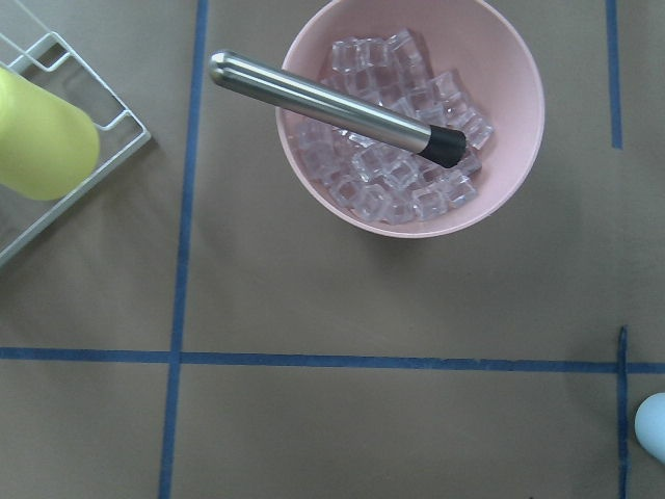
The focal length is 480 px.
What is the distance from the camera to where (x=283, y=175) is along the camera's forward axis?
44.1 cm

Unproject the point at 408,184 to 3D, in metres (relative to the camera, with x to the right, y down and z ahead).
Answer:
(0.063, -0.057, 0.404)

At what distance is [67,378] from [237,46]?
333mm

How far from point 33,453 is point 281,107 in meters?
0.353

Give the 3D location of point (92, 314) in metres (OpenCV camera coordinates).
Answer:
(-0.208, 0.054, 0.420)

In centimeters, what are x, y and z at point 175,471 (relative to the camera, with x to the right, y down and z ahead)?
(-13.4, 18.6, 40.9)

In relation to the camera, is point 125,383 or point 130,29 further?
point 130,29

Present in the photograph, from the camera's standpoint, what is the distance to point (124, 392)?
414mm

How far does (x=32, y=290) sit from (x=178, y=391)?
0.154 meters

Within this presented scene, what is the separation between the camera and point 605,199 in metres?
0.454

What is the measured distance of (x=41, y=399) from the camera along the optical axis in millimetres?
410

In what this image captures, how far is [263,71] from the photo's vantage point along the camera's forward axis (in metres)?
0.319

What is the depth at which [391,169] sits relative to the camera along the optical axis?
0.403 metres

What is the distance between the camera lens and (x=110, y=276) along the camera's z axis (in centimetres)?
42.4

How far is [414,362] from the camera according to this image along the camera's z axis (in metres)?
0.429

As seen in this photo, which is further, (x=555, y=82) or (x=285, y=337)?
(x=555, y=82)

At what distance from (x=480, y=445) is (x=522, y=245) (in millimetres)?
182

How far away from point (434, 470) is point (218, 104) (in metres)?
0.380

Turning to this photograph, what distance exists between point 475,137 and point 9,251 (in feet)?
1.355

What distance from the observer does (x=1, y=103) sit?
0.911 feet

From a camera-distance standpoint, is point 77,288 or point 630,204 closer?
point 77,288
